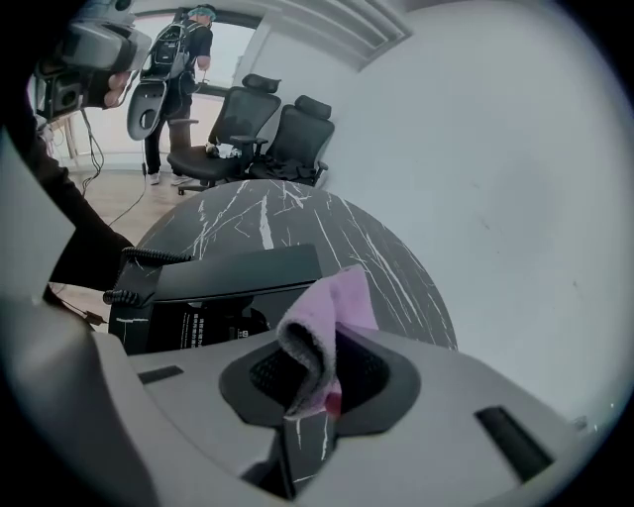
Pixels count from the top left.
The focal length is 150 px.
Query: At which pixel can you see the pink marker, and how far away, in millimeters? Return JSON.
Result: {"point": null, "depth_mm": null}
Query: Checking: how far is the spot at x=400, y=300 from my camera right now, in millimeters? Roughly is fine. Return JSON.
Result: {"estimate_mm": 338}
